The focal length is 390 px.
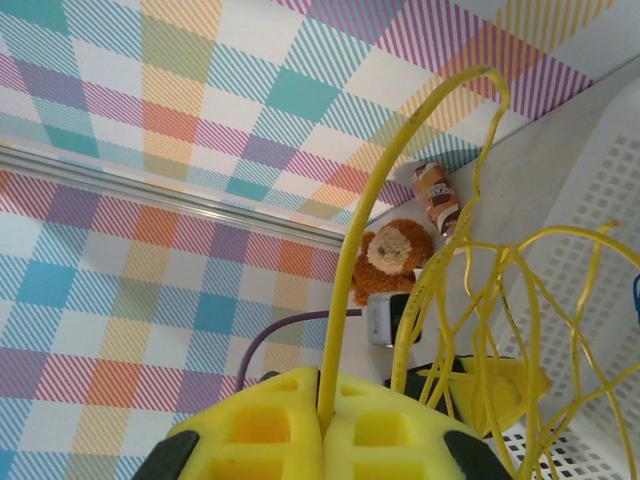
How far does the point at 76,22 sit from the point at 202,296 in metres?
0.59

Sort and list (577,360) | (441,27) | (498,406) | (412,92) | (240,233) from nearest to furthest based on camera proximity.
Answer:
(498,406) < (577,360) < (441,27) < (412,92) < (240,233)

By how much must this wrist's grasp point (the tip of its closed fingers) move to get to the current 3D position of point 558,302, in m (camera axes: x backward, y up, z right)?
(-0.276, -0.023, 0.229)

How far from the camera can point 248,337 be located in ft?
3.04

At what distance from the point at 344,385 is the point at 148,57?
572 millimetres

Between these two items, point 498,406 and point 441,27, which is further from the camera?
point 441,27

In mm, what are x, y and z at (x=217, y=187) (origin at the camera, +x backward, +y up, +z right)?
(-879, 121, -219)

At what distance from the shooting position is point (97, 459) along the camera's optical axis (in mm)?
754

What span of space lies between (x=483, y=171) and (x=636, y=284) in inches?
11.96

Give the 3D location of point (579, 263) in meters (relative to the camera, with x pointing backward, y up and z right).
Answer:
(-0.359, -0.020, 0.243)

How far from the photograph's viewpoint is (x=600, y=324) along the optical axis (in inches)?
14.76

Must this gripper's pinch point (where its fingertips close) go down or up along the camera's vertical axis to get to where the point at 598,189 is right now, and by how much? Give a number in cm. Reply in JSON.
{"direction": "up", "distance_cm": 8.0}

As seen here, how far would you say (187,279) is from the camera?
909 mm

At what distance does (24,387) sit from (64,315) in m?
0.14

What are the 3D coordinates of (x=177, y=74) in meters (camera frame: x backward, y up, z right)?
(-0.550, 0.235, -0.194)

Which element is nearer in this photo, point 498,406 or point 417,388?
point 498,406

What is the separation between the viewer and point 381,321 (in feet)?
1.03

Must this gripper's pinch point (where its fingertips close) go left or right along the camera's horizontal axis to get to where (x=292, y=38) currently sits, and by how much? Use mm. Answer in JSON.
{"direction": "left", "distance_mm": 29}

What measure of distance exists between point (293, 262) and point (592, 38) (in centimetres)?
75.4

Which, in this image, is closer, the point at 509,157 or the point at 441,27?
the point at 441,27

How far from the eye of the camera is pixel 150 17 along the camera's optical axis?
0.46 metres

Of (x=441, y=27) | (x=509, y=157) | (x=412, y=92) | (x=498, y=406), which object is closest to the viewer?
(x=498, y=406)

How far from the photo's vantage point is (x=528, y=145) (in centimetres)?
53.6

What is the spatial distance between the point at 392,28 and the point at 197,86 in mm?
289

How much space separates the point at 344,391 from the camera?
0.263ft

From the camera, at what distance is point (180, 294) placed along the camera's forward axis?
0.89 metres

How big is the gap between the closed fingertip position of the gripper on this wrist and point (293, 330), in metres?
0.90
